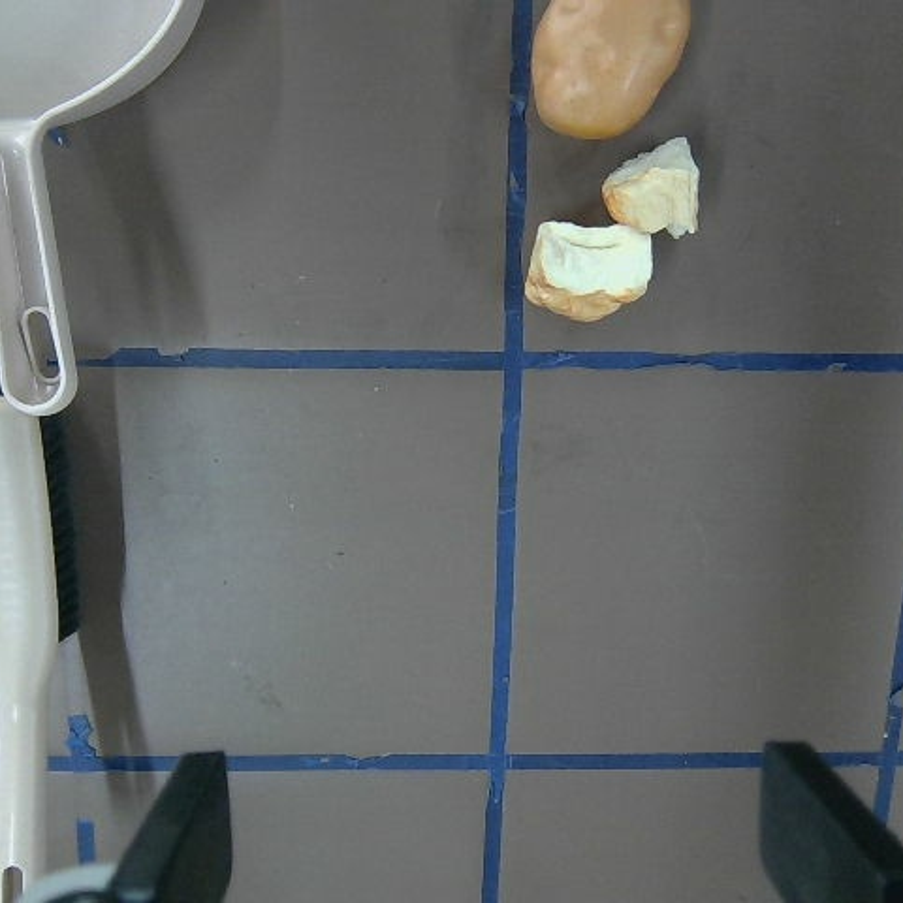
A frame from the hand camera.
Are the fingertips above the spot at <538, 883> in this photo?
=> Yes.
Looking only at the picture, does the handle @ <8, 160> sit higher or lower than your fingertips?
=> Higher.
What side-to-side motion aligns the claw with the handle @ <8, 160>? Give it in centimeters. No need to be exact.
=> Left: 19 cm.
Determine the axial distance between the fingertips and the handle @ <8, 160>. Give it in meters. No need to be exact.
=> 0.23 m.
